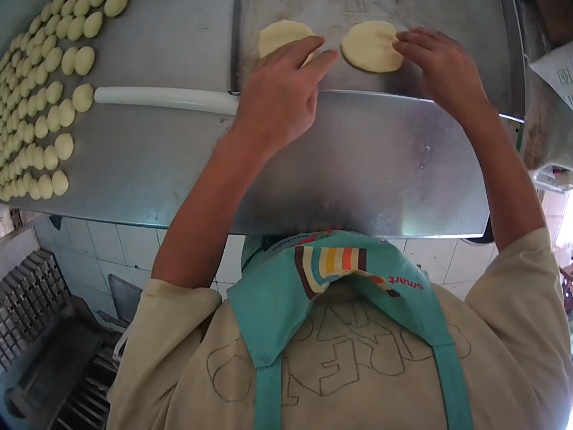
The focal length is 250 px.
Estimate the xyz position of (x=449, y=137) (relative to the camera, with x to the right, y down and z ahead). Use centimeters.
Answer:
(26.9, -12.6, 33.2)

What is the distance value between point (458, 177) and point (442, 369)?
332 millimetres

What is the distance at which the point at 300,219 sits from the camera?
42.0 cm

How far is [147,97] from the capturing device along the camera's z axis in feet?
1.083

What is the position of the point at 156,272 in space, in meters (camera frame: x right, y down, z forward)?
(-0.160, 0.071, 0.268)

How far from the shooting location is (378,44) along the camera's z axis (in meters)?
0.285

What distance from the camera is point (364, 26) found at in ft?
0.911

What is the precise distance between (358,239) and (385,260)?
4.5 cm

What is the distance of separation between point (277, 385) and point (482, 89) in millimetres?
384

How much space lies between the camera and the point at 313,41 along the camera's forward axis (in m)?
0.237

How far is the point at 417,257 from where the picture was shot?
1495 millimetres

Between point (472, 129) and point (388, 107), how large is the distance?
5.59 inches

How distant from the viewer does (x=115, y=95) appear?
0.334 meters

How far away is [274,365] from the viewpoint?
17.6 cm

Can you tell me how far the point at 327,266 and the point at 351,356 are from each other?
0.134 m

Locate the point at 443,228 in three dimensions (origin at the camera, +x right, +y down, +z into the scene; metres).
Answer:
(0.289, 0.028, 0.394)

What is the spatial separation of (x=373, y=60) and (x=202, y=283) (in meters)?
0.385

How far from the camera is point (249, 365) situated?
18.1 cm
